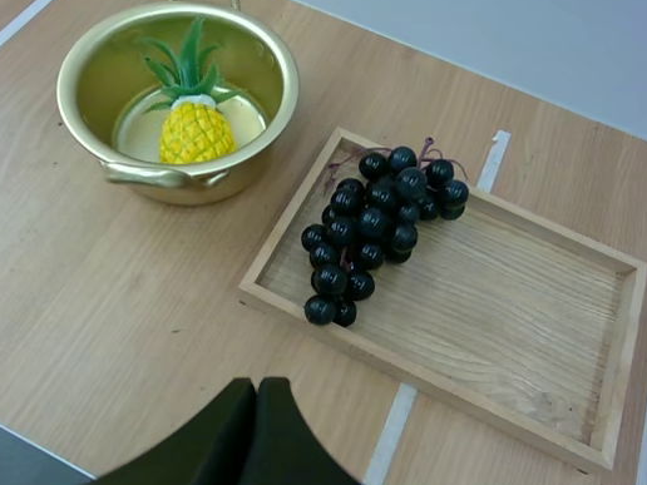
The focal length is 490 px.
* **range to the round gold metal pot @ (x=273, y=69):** 14.9 inches.
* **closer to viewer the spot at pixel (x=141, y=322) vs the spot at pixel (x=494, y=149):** The spot at pixel (x=141, y=322).
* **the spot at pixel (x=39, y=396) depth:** 12.0 inches.
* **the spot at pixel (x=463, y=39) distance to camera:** 18.7 inches.
